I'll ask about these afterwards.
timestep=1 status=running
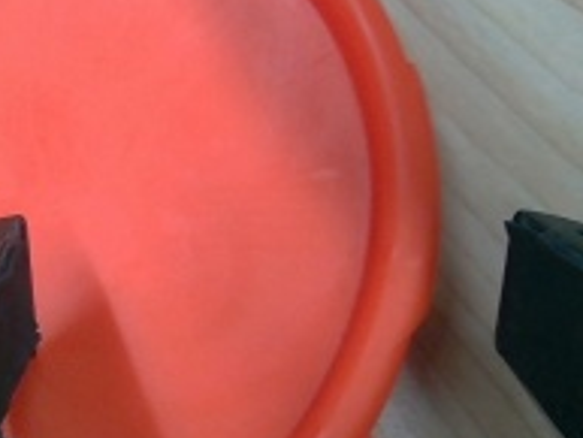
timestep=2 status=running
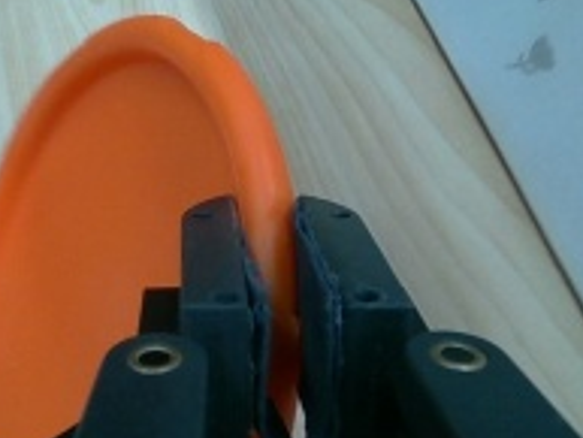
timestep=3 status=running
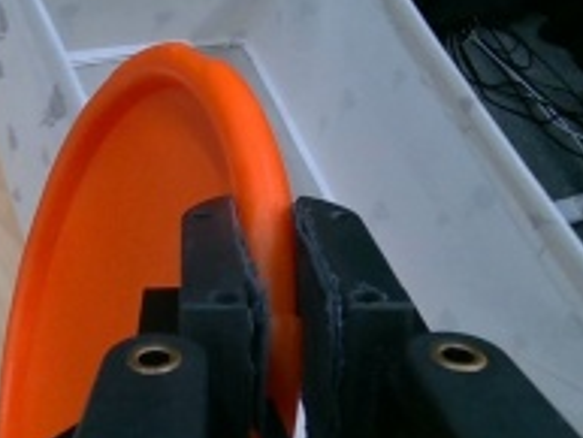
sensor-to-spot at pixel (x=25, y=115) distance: 38.3 centimeters.
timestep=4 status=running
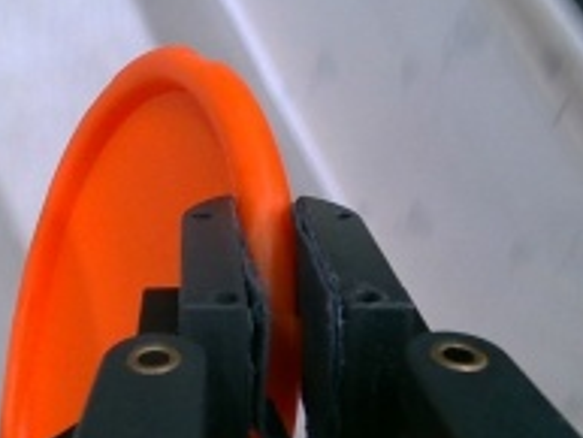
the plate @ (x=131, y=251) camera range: 20.4 centimeters.
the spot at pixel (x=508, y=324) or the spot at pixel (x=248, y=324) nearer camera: The spot at pixel (x=248, y=324).
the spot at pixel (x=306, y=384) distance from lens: 9.4 centimeters.
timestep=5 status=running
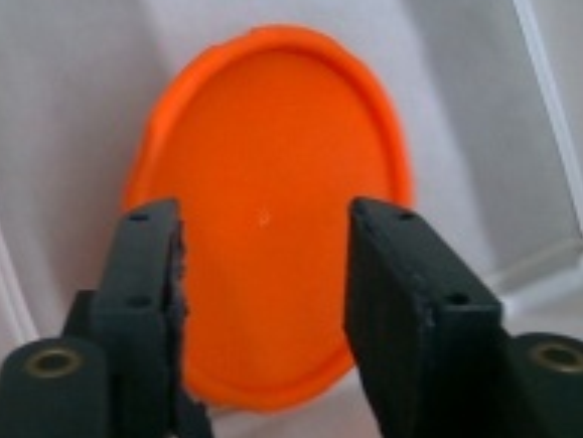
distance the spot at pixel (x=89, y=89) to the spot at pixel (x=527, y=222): 21.8 centimeters.
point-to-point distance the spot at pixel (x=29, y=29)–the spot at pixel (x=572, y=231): 27.5 centimeters.
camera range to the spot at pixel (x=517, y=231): 33.6 centimeters.
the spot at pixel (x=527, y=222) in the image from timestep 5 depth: 33.7 centimeters.
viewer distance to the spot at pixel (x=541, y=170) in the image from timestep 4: 29.6 centimeters.
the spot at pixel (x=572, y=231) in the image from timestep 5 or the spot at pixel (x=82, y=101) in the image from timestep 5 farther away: The spot at pixel (x=572, y=231) in the image from timestep 5.
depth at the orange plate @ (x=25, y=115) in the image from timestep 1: 10.6 centimeters.
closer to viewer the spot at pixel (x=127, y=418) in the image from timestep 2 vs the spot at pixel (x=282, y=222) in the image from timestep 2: The spot at pixel (x=127, y=418) in the image from timestep 2.
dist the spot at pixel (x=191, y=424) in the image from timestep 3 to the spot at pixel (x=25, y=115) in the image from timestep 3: 36.5 centimeters.
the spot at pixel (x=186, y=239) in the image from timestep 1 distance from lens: 9.6 centimeters.
